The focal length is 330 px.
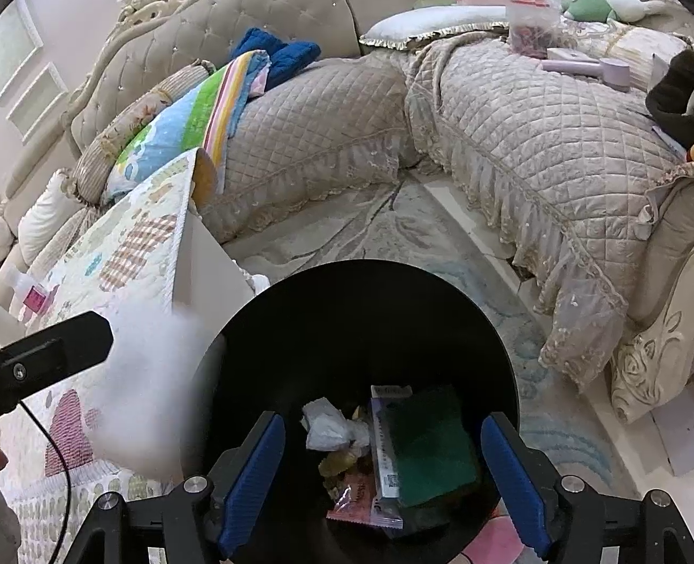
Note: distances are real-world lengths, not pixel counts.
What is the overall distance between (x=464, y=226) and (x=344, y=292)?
72.8 centimetres

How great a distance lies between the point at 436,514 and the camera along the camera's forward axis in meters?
0.212

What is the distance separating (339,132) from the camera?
3.140 feet

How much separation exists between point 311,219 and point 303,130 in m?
0.299

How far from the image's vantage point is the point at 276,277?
957mm

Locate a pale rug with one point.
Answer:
[392, 236]

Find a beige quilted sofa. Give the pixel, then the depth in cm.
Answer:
(536,134), 46.1 cm

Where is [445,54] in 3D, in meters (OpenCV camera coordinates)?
(0.259, -0.680, 0.765)

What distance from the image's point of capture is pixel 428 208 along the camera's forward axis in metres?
0.950

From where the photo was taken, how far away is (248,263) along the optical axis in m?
1.034

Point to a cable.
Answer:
(64, 465)

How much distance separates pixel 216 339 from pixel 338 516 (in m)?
0.190

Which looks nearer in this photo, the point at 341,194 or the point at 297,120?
the point at 297,120

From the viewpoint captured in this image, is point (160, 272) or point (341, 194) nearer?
point (160, 272)

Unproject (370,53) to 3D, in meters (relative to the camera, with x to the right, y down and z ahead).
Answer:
(0.077, -1.053, 1.243)

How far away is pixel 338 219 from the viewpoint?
3.388 ft

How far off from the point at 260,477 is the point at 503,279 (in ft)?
2.479

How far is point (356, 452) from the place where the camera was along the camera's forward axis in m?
0.280

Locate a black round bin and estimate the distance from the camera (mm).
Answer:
(247, 359), 233 mm

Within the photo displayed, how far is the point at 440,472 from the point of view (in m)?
0.217

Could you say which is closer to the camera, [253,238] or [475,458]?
[475,458]
